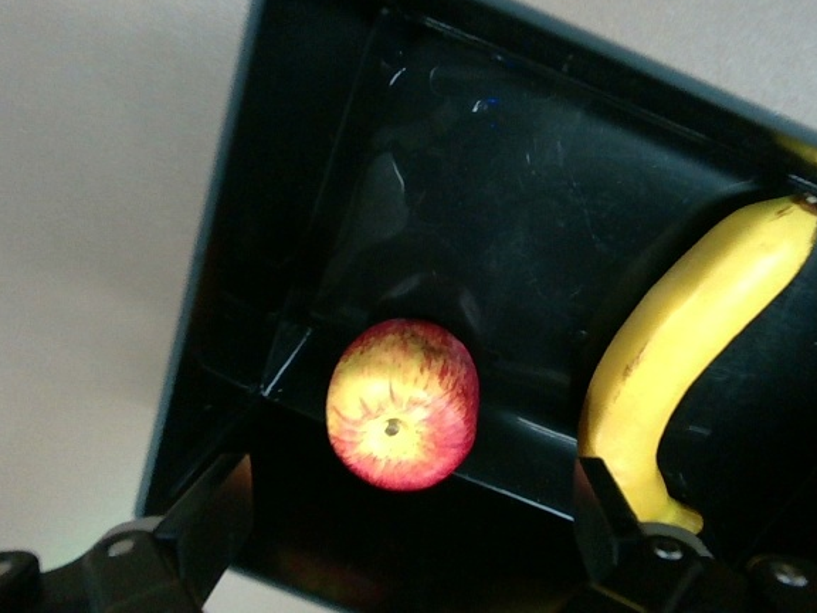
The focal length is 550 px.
Question: Estimate the left/right move needed to align the gripper with the apple. In inches, please. Leave out the unit. Count right as positive.
Answer: -0.3

Question: How far does the hand have to reach forward to get level with the banana @ (728, 278), in inches? Leave out the unit.
Answer: 2.7

Question: Left or right of the claw is the banana @ (728, 278)?
Answer: right

Question: Find the gripper-frame vertical offset from the pointing axis to the apple. In inches, please. Leave out the unit. Use signs: + is up.
Answer: 0.2

